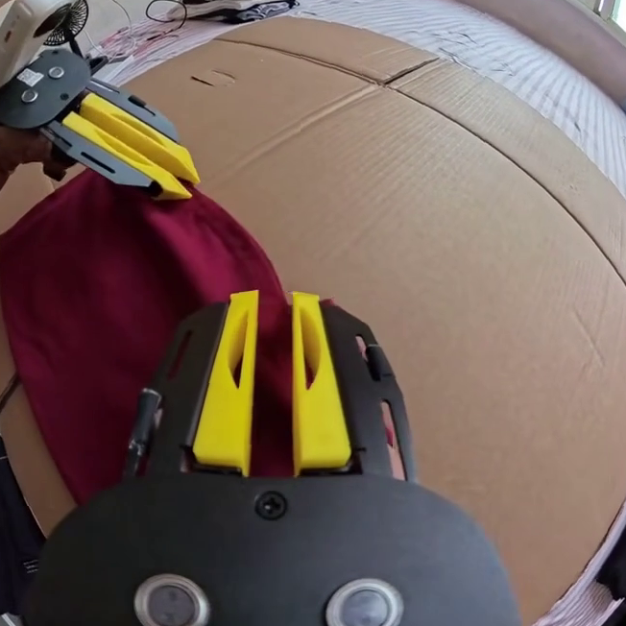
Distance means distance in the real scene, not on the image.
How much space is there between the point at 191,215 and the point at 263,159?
171mm

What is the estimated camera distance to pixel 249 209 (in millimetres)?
366

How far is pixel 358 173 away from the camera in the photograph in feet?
1.291

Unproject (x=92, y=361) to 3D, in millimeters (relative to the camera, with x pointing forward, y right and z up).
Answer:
(273, -289, -68)

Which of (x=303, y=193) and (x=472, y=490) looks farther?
(x=303, y=193)

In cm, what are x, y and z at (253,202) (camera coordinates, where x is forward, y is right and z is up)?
(37.1, -8.4, 16.6)

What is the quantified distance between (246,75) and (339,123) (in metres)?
0.345

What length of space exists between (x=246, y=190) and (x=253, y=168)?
52 millimetres

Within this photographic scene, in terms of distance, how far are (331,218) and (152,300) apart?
0.876ft

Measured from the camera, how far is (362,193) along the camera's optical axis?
0.380 metres

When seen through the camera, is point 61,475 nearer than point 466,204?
Yes

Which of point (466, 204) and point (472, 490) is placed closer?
point (472, 490)

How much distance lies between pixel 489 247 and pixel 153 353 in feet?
1.603

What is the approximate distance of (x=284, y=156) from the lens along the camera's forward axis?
0.405 meters

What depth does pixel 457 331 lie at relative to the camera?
319mm

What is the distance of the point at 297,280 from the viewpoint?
33.1cm

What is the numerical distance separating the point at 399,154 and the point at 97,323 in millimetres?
550

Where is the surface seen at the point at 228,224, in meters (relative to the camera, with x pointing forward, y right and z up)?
(0.325, -0.107, 0.117)

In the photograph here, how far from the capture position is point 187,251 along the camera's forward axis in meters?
0.305

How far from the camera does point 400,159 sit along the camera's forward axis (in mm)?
408

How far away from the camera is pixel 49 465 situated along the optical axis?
0.780 feet
